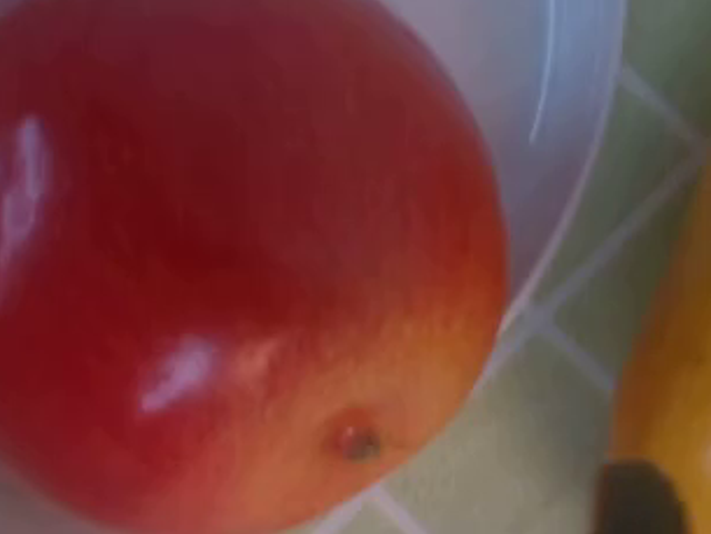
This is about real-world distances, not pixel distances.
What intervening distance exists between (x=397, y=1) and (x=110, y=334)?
9.6cm

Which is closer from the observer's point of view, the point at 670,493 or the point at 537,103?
the point at 670,493

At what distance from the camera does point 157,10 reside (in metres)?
0.173

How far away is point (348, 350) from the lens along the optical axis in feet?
0.558

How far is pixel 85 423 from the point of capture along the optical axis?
17.1 cm

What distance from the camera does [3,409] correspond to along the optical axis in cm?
17.5

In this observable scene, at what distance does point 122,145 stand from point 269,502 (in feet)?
0.164

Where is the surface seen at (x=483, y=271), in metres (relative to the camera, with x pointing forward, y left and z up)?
(0.184, -0.017, -0.001)

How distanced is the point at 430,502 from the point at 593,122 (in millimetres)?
68

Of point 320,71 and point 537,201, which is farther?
point 537,201

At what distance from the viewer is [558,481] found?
22.9cm

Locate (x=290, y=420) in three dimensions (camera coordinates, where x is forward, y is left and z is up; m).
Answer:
(0.172, 0.008, -0.019)

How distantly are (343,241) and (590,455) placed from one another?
81mm

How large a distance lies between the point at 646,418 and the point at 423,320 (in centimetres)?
3.5

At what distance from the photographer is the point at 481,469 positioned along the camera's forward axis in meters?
0.231

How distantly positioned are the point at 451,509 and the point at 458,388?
1.93 inches

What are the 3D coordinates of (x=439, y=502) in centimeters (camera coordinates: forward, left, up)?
(23.2, -1.4, -3.9)

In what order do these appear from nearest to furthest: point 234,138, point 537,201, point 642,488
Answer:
point 642,488 < point 234,138 < point 537,201

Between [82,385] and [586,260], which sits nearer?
[82,385]

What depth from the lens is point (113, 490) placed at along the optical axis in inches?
6.99

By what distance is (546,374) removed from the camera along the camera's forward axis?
0.231 m

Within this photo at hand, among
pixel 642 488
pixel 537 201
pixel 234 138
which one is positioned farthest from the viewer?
pixel 537 201

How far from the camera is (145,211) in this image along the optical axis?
0.165 meters
